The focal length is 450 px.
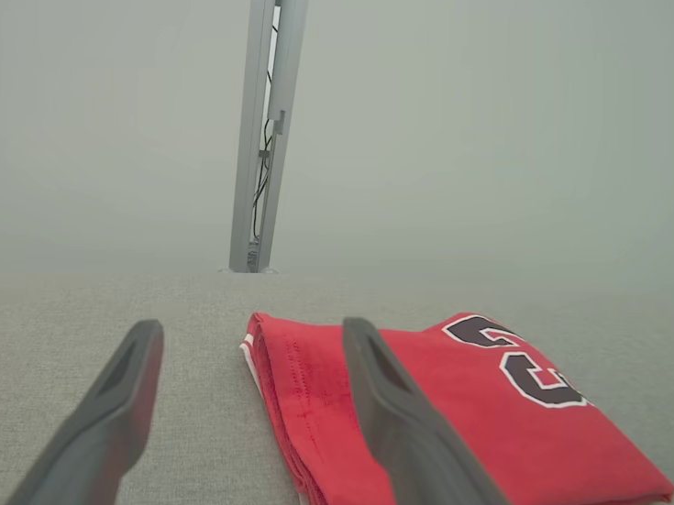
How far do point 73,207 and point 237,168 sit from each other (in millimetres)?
260

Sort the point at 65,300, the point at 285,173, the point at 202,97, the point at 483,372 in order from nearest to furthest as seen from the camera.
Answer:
the point at 483,372 < the point at 65,300 < the point at 202,97 < the point at 285,173

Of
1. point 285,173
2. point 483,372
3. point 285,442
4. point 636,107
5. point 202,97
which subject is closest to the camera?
point 285,442

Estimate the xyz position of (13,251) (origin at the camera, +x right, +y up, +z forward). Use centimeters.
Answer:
(-50.8, 0.6, 64.0)

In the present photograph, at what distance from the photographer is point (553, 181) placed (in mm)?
858

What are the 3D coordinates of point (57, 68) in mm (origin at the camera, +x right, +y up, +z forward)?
(-373, 251, 574)

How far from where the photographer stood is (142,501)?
7.62 inches

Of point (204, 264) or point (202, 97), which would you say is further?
point (204, 264)

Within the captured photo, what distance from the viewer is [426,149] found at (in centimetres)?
77.8

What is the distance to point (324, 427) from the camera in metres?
0.24

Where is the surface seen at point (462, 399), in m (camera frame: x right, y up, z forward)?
(0.071, -0.084, 0.262)

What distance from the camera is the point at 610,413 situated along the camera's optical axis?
0.34 meters

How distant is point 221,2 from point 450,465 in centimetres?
67.5

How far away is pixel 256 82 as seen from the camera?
66.3 centimetres

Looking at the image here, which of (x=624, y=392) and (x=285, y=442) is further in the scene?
(x=624, y=392)

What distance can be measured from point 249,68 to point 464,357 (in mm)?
529

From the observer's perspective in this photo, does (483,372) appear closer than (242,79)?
Yes

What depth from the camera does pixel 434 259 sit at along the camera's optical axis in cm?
86.5

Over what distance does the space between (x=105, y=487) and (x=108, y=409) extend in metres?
0.01

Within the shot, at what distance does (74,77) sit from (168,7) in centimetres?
15.6

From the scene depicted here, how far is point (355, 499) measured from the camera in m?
0.19

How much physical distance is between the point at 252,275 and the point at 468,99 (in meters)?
0.48

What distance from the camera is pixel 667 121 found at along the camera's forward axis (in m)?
0.86
